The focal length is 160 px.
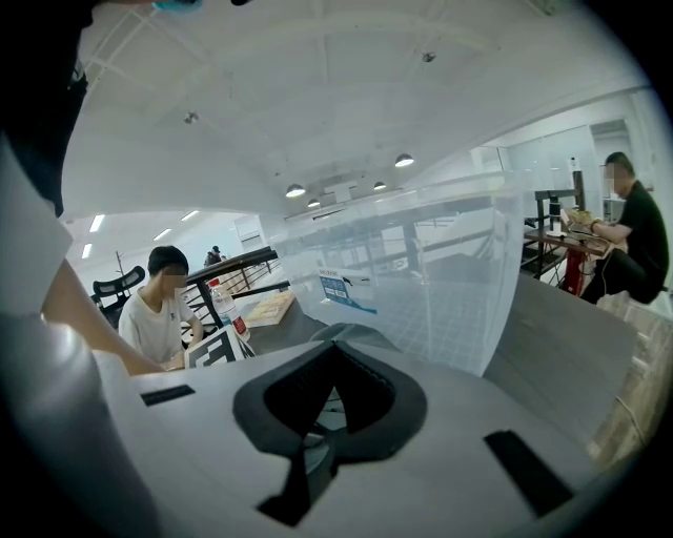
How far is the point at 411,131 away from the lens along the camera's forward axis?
12.001 feet

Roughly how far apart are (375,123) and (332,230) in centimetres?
476.8

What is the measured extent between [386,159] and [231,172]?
204.41 inches

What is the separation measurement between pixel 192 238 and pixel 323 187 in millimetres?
5896

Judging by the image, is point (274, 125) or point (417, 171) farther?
point (417, 171)

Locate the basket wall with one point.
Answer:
(421, 283)

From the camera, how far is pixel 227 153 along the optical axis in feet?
9.212

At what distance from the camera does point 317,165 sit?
472.6cm

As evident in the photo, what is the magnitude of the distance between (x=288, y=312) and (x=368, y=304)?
1.417 feet

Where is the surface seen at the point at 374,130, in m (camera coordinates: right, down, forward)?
(0.992, -3.717, 3.536)

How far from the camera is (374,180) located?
21.945 ft

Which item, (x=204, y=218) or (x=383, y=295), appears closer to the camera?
(x=383, y=295)

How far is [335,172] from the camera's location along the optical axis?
5.557 m

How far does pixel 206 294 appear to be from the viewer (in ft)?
2.989

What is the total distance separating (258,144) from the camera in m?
2.958

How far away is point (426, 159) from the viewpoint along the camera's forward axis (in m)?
4.238

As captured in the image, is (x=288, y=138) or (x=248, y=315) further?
(x=288, y=138)

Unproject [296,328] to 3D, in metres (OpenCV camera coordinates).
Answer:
(-0.143, 0.210, 0.499)
